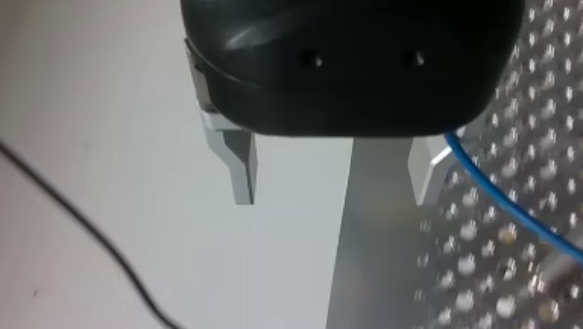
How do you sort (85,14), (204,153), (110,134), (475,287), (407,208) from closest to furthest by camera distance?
(475,287), (407,208), (204,153), (110,134), (85,14)

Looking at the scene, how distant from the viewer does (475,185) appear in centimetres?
26.4

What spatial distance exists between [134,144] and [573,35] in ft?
1.033

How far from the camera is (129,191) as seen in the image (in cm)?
34.6

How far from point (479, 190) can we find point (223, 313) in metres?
0.168

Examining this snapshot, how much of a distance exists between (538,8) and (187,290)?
290 mm

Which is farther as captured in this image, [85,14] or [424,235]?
[85,14]

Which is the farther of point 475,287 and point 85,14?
point 85,14

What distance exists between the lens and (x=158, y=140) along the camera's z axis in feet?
1.175

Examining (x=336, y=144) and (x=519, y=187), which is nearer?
(x=519, y=187)

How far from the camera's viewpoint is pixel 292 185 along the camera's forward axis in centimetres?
30.2

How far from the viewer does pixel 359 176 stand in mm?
287

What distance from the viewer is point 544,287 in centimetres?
23.3

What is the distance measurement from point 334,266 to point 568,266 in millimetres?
120

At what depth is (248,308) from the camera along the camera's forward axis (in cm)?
27.7

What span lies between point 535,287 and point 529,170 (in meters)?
0.065

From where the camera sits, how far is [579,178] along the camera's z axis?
0.249 meters

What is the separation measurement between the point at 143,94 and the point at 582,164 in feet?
1.045

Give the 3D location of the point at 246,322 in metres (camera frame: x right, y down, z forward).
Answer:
(-0.027, 0.094, 0.274)

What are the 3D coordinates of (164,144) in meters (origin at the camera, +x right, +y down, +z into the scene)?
(-0.096, -0.015, 0.354)

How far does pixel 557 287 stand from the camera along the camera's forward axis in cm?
23.1

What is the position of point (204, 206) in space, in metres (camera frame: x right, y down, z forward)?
(-0.060, 0.029, 0.317)

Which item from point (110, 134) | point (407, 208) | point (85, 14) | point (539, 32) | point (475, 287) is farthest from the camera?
point (85, 14)
